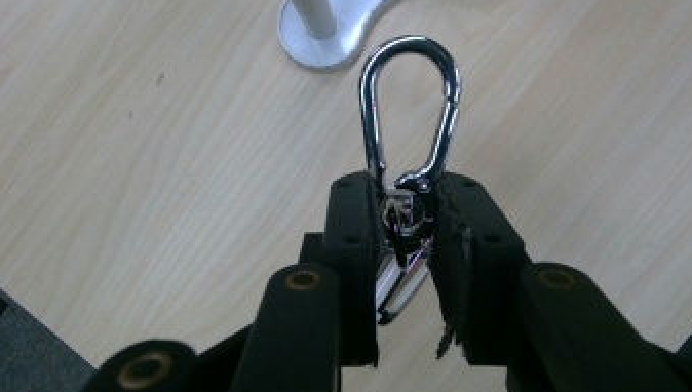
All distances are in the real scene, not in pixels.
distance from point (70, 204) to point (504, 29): 32.5 centimetres
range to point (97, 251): 32.2 centimetres
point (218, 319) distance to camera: 31.5 centimetres
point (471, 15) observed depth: 29.5 centimetres
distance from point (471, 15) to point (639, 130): 13.8 centimetres
